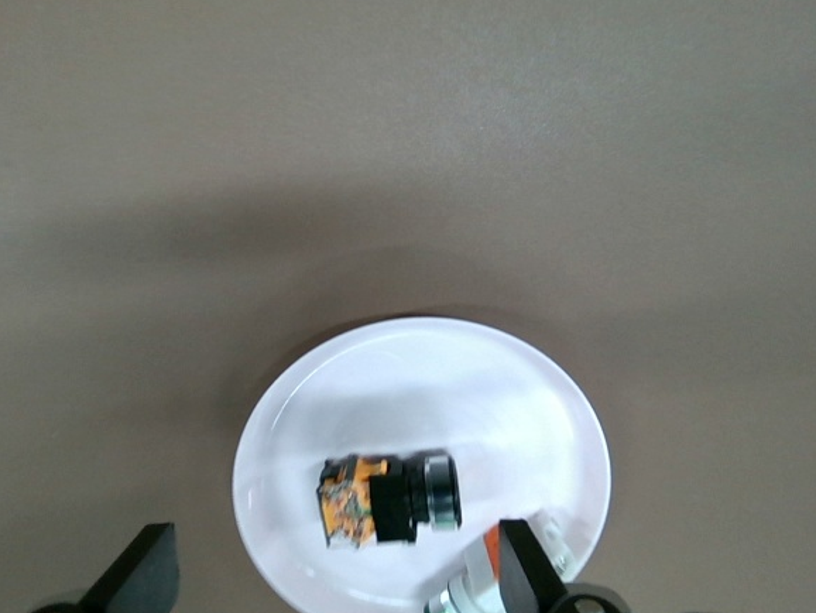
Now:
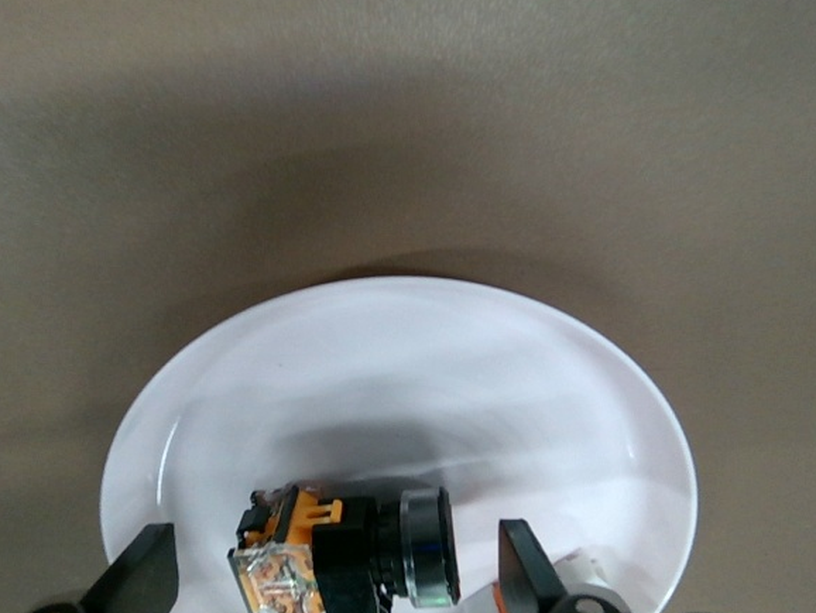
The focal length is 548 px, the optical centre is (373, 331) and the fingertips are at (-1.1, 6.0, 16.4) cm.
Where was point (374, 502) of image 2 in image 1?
[406, 464]
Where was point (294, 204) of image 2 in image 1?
[360, 277]
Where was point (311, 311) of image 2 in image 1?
[370, 340]
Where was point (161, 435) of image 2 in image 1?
[274, 418]
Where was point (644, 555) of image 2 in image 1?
[583, 510]
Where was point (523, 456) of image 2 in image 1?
[502, 439]
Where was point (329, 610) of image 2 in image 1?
[378, 529]
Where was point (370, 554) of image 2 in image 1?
[405, 493]
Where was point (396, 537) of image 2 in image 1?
[422, 484]
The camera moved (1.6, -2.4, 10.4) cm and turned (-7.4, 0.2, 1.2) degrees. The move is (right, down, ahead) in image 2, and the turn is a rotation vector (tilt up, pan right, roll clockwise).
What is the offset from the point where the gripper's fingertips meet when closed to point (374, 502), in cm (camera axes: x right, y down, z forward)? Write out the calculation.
In image 1: (406, 464)
Lens distortion: small
With the camera's turn undone = (406, 464) rotated by (7.4, -0.2, -1.2) degrees = (405, 390)
Parallax in y = 390 - 502 = -112 px
Pixels from centre = 390 - 331 = 59 px
Depth = (focal length * move down - pixels from centre * move ahead) / parallax = (548 * (-2.4) - 59 * 10.4) / (-112) = (-1315.2 - 613.6) / (-112) = -1928.8 / (-112) = 17.2 cm
Right of the camera = (x - centre x) * depth / focal length = (374 - 373) * 17.2 / 548 = 0.0 cm
Down from the camera = (y - centre y) * depth / focal length = (502 - 331) * 17.2 / 548 = 5.4 cm
From the fingertips = (right, down, depth) - fingertips = (0.0, 5.4, 17.2) - (-1.1, 6.0, 16.4) = (1.1, -0.6, 0.8) cm
Is that point where the fingertips would close? maybe
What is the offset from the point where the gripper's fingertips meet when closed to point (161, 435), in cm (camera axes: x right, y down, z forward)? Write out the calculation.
In image 1: (274, 418)
Lens distortion: small
With the camera's turn undone = (274, 418) rotated by (7.4, -0.2, -1.2) degrees = (274, 349)
Parallax in x = 274 - 161 = 113 px
Pixels from centre = 274 - 373 = -99 px
Depth = (focal length * move right - pixels from centre * move ahead) / parallax = (548 * 1.6 - (-99) * 10.4) / 113 = (876.8 - (-1029.6)) / 113 = 1906.4 / 113 = 16.9 cm
Right of the camera = (x - centre x) * depth / focal length = (161 - 373) * 16.9 / 548 = -6.5 cm
Down from the camera = (y - centre y) * depth / focal length = (435 - 331) * 16.9 / 548 = 3.2 cm
From the fingertips = (right, down, depth) - fingertips = (-6.5, 3.2, 16.9) - (-1.1, 6.0, 16.4) = (-5.4, -2.8, 0.5) cm
Is that point where the fingertips would close? no
